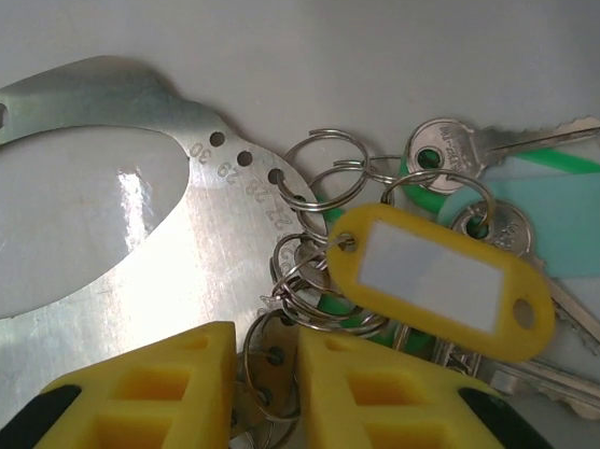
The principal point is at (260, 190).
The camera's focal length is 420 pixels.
[request] Quick one: the small silver key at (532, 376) relative to the gripper fingertips, in centimeters, axes x right, y up, z backward?
[reply] 5.6, -0.6, 0.6
[request] Vector, fingertips to the yellow tag, camera axes x right, y up, z backward, centimeters.
[reply] 3.8, 1.4, 1.4
